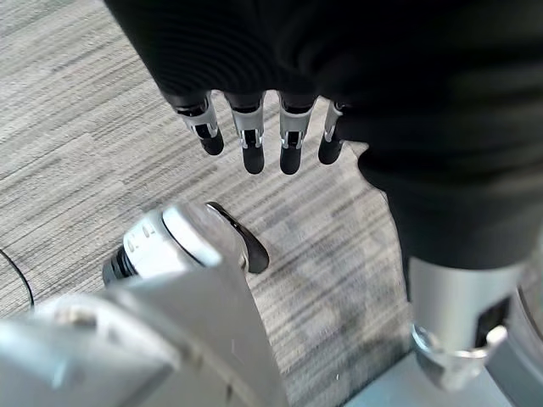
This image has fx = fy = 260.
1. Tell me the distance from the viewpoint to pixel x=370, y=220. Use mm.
Roughly 562 millimeters
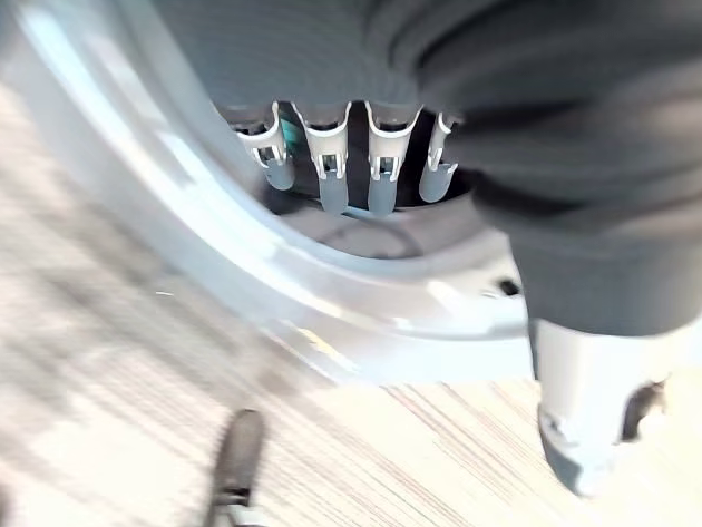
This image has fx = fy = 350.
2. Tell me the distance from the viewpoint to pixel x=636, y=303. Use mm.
Roughly 61 millimeters
